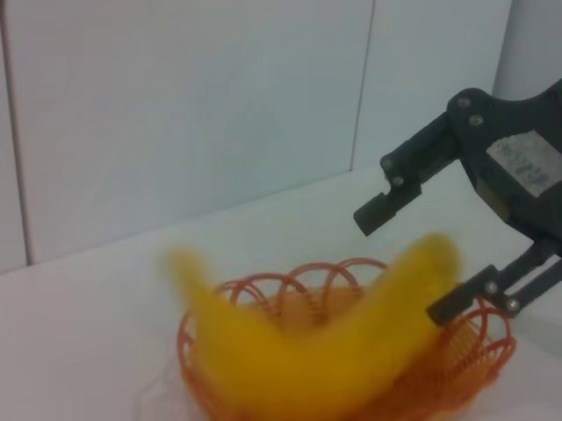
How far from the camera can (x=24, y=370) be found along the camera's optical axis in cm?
29.2

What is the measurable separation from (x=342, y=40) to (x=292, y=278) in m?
0.335

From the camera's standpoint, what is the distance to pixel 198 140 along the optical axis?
0.467 meters

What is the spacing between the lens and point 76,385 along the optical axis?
11.21 inches

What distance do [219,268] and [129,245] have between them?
0.082 m

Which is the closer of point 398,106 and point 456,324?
point 456,324

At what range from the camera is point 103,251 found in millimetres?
424

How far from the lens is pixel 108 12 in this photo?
1.217 feet

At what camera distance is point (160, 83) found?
42.0 centimetres

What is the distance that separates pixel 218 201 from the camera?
511 mm

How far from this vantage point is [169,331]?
13.10 inches

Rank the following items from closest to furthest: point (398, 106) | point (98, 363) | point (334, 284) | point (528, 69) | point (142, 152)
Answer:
point (98, 363) < point (334, 284) < point (142, 152) < point (398, 106) < point (528, 69)

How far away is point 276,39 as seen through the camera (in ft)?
1.624

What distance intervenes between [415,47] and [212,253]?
41.0cm

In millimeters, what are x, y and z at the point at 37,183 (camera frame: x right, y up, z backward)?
(-165, 21, -375)

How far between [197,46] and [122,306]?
0.703 ft

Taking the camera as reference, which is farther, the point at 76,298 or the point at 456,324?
the point at 76,298

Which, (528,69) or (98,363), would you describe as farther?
(528,69)

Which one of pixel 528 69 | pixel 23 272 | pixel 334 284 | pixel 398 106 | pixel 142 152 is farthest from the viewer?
pixel 528 69

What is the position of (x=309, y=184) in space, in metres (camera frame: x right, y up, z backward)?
(0.039, 0.033, -0.610)

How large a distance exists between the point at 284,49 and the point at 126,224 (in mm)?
220

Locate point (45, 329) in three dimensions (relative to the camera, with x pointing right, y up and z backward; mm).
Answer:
(-139, -71, -327)

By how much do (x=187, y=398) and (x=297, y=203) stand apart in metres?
0.302
